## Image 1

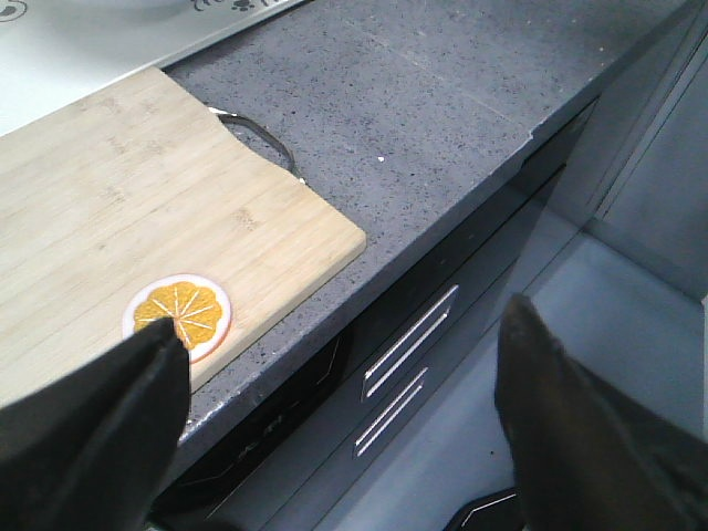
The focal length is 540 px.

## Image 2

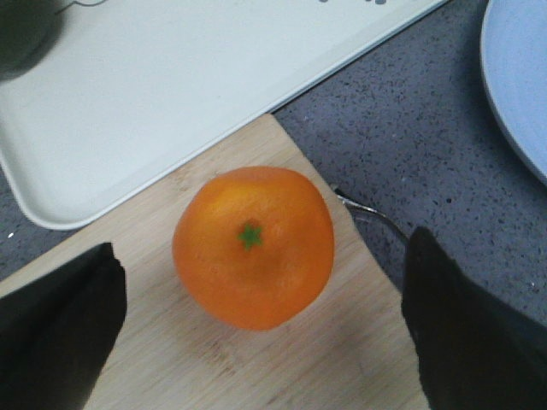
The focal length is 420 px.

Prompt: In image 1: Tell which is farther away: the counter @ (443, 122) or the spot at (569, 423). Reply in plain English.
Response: Looking at the counter @ (443, 122) and the spot at (569, 423), the one further back is the counter @ (443, 122).

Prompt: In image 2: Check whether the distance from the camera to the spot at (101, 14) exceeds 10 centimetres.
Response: yep

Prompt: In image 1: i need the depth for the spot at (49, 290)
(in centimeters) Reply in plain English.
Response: The spot at (49, 290) sits 32.0 centimetres from the camera.

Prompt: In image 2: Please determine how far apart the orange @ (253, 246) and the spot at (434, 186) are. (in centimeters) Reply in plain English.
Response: From the orange @ (253, 246) to the spot at (434, 186) it is 12.9 centimetres.

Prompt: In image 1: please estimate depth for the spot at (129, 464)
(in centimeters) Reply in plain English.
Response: Measured from the camera, the spot at (129, 464) is 8.7 centimetres away.

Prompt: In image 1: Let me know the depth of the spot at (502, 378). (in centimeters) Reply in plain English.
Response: Seen from the camera, the spot at (502, 378) lies at a depth of 10.8 centimetres.

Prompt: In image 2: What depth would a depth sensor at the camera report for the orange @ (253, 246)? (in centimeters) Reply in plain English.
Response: The range from the camera to the orange @ (253, 246) is 17.7 centimetres.

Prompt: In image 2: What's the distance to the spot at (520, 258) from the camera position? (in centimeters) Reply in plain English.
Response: The spot at (520, 258) is at a depth of 23.1 centimetres.

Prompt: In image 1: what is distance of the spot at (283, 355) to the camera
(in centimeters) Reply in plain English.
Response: The depth of the spot at (283, 355) is 32.0 centimetres.

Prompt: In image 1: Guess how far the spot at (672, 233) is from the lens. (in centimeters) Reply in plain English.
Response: The camera is separated from the spot at (672, 233) by 125.8 centimetres.

